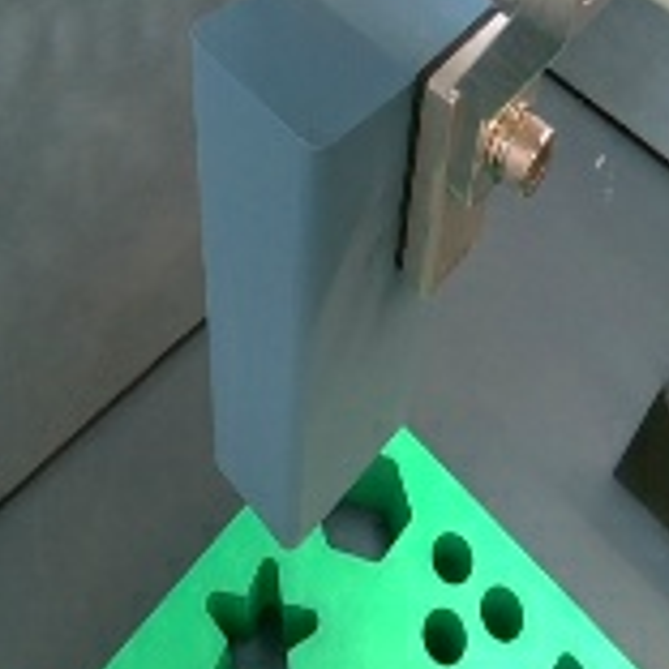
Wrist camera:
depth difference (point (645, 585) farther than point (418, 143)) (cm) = 28
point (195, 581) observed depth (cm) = 34
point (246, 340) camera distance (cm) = 15
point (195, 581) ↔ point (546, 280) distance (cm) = 32
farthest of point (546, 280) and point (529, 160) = point (546, 280)
